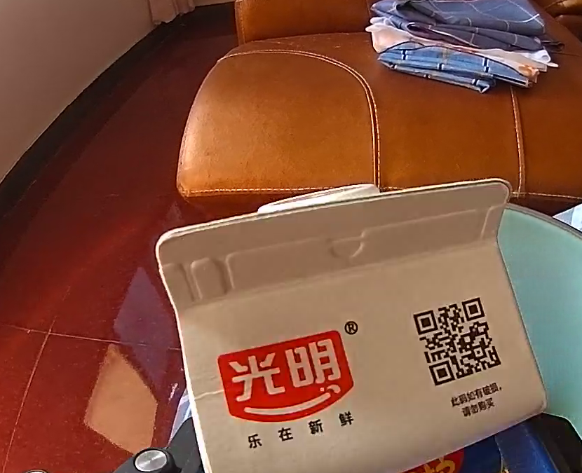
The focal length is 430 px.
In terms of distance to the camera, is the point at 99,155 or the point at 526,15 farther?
the point at 99,155

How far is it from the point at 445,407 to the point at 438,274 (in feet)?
0.088

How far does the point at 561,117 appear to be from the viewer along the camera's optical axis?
2.185ft

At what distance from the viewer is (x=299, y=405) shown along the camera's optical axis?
0.073 meters

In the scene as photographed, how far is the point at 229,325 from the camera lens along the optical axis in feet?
0.257

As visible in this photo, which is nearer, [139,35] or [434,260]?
[434,260]

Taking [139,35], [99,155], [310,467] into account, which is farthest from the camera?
[139,35]

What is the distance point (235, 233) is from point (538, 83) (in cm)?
86.1

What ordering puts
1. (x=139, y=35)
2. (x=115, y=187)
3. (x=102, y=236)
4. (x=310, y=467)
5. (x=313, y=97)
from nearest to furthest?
1. (x=310, y=467)
2. (x=313, y=97)
3. (x=102, y=236)
4. (x=115, y=187)
5. (x=139, y=35)

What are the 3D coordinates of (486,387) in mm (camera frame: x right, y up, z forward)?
(37, -30, 75)

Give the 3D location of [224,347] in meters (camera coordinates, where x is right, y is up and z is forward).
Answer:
(-0.013, -0.020, 0.077)

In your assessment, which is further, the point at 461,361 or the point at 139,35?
the point at 139,35

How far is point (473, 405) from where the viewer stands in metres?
0.073

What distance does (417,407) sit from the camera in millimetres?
73

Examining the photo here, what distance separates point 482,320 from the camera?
8.0 centimetres

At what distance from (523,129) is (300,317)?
0.741 meters

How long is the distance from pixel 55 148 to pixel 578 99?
5.721ft

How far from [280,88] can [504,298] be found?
772mm

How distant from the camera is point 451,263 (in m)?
0.084

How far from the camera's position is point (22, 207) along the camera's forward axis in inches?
52.30

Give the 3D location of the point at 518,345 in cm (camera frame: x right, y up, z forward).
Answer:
(4.6, -2.2, 7.8)

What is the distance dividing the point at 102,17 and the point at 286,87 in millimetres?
1520

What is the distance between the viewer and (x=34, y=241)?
119.2 cm
